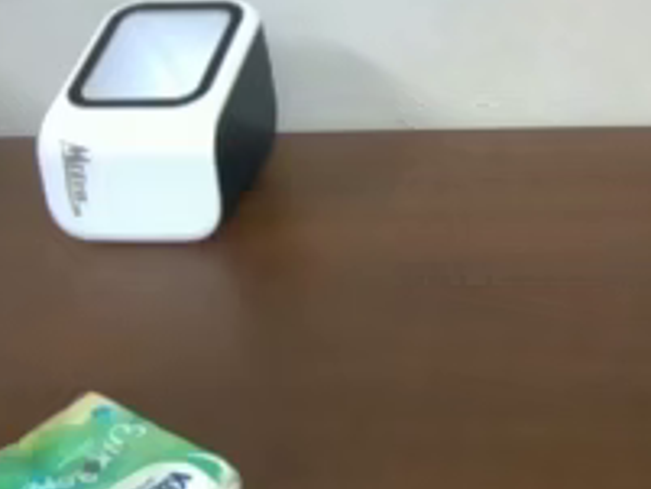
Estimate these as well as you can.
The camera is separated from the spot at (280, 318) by 47.9 cm.
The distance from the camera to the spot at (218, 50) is 56.9 cm.
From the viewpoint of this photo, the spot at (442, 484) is 36.3 cm away.
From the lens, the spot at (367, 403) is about 41.1 cm away.
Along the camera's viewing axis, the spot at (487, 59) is 61.8 cm out.
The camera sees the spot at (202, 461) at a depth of 35.2 cm.
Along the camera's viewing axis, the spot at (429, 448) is 38.0 cm out.
